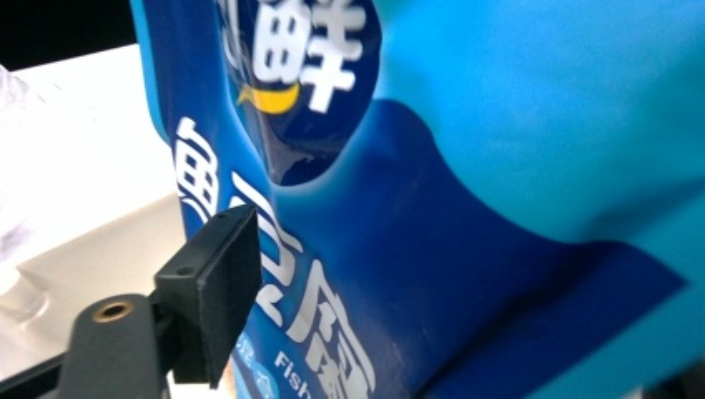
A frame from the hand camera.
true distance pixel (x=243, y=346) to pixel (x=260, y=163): 75 millimeters
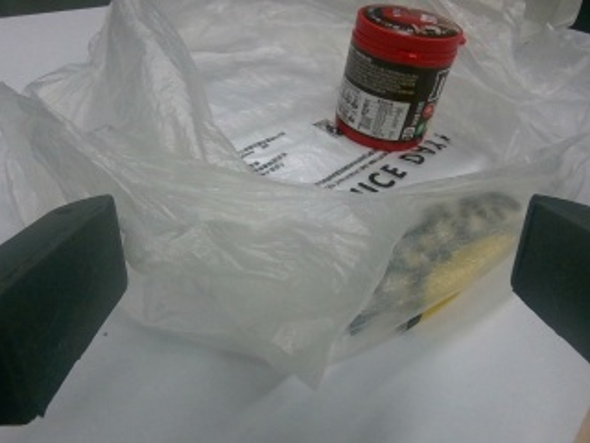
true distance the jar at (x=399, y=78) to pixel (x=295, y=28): 139 millimeters
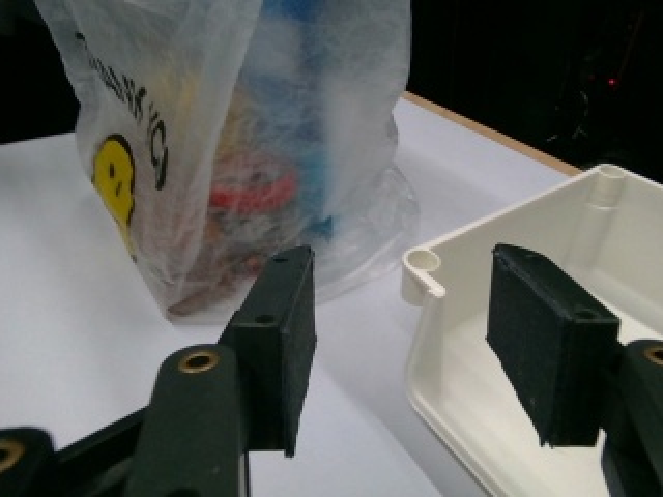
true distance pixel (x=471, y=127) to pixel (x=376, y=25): 391 millimeters
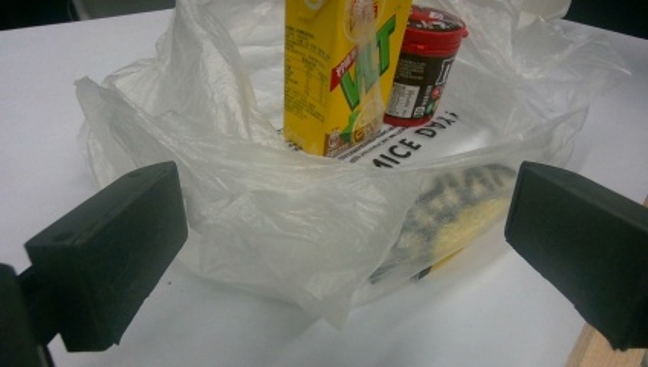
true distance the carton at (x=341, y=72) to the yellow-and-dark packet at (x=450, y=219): 100 millimeters
